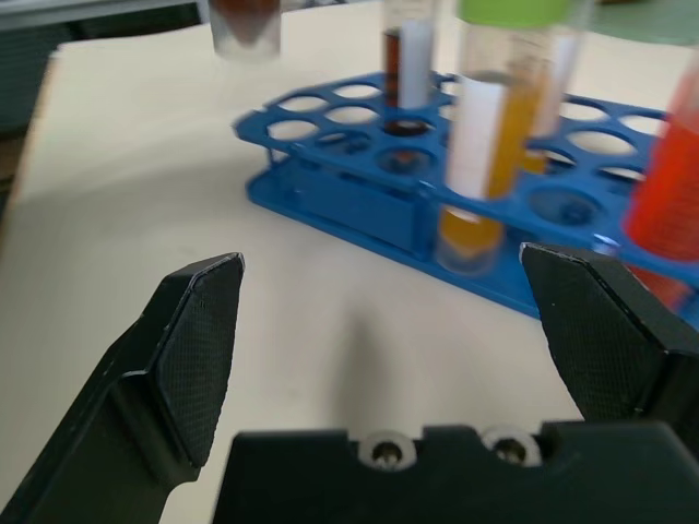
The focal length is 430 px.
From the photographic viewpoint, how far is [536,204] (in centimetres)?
17.1

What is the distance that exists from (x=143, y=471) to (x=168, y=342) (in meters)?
0.019

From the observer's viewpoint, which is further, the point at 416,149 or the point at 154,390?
the point at 416,149

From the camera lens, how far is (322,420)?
14.5cm

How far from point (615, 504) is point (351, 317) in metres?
0.140

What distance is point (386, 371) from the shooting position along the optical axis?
0.159 meters

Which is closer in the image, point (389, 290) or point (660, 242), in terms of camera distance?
point (660, 242)

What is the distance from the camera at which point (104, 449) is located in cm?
5.6

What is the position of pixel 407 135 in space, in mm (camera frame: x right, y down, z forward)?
(34, -67, 230)

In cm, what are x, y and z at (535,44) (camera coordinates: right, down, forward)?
(5.9, -6.8, 13.3)

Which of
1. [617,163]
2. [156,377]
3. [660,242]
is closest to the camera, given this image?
[156,377]

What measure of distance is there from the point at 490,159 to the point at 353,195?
6.6 centimetres

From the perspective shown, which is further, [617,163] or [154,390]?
[617,163]

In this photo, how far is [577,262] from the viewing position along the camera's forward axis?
81mm

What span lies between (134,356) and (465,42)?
0.434ft

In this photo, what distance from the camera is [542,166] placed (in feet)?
0.656

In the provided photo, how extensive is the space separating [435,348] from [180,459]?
115mm

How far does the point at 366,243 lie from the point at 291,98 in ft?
0.371

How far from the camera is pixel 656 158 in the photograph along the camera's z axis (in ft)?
0.428

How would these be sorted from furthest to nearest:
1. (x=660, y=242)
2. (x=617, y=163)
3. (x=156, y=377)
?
(x=617, y=163) > (x=660, y=242) > (x=156, y=377)

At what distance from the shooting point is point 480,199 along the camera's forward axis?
0.550 ft

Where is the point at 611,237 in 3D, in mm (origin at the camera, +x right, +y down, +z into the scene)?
(93, -8, 148)

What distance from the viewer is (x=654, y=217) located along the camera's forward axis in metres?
0.137
